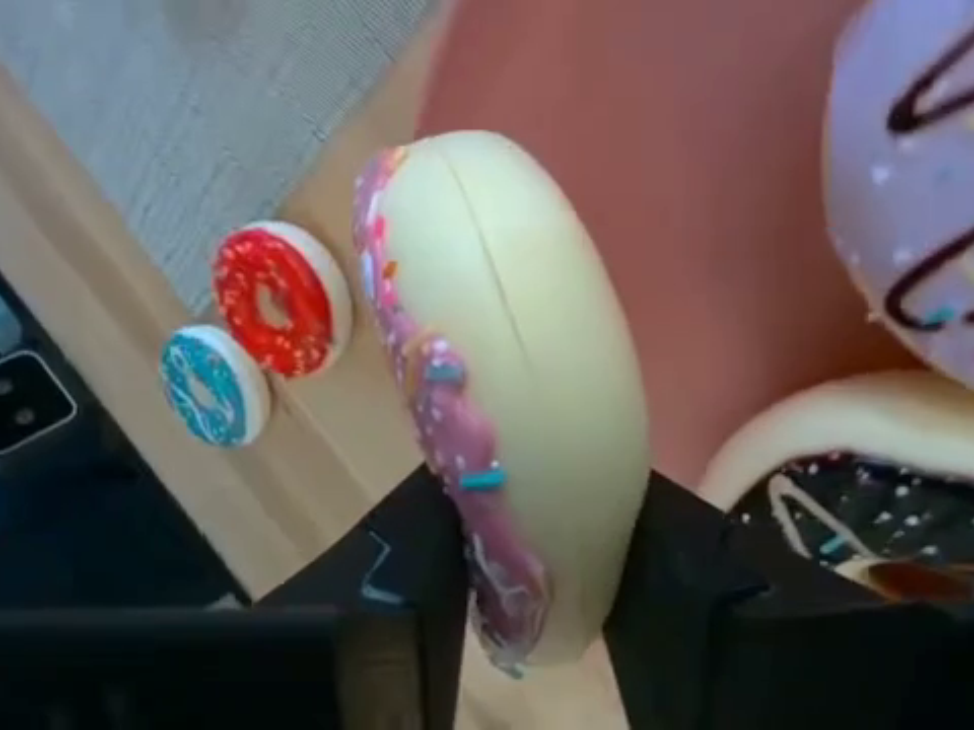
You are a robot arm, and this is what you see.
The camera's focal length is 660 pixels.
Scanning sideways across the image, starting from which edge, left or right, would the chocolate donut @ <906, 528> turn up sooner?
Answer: right
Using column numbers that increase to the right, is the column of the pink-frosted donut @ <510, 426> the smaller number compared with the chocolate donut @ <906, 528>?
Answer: yes
